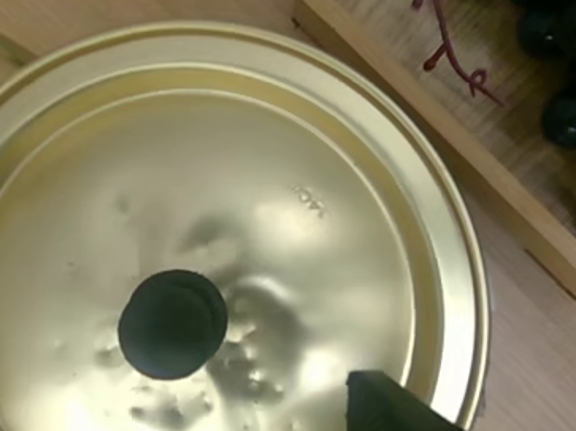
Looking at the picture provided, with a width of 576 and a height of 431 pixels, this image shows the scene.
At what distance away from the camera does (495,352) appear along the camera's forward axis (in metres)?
0.252

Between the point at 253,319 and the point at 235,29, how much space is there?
0.270 ft

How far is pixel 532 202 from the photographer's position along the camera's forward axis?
0.755 ft

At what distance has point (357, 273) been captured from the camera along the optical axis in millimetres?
179

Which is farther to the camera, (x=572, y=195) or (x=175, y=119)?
(x=572, y=195)

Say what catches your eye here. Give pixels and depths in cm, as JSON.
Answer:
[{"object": "gold lid", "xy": [200, 179], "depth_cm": 17.7}, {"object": "black knob", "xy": [175, 325], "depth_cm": 14.6}]

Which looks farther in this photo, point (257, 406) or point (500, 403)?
point (500, 403)

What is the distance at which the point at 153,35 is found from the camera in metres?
0.177

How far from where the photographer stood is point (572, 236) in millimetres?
230

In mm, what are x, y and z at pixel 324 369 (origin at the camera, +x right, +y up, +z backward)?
(10, -44, -176)

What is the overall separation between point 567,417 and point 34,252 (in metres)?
0.213

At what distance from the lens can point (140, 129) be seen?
0.586 ft

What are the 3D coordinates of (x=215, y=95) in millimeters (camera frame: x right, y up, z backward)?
(-21, 35, -181)

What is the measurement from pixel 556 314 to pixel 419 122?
96mm

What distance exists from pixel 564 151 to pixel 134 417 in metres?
0.187

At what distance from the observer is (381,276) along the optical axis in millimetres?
180

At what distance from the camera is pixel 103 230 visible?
175mm

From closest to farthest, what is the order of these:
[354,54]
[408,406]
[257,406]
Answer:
[408,406] < [257,406] < [354,54]
